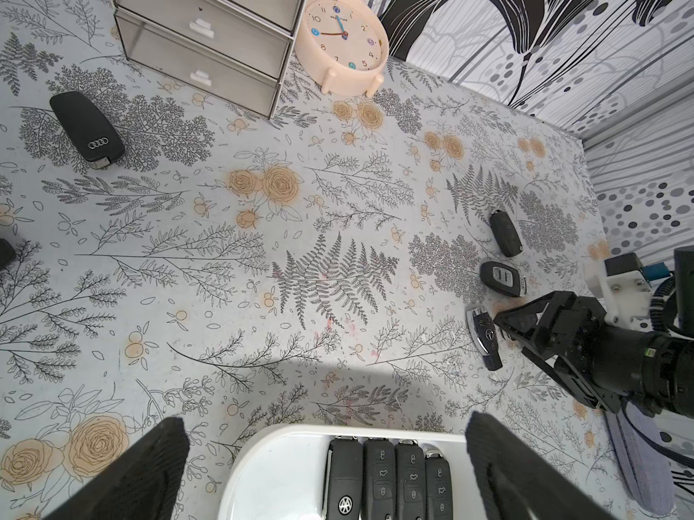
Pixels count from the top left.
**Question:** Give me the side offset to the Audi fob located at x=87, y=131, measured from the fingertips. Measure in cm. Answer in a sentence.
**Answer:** The lateral move that lines the hand up with the Audi fob located at x=87, y=131 is 20.0 centimeters left.

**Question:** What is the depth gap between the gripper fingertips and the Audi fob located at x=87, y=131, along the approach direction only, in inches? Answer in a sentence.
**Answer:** The Audi fob located at x=87, y=131 lies ahead of the gripper tips, along the gripper axis, by 8.2 inches.

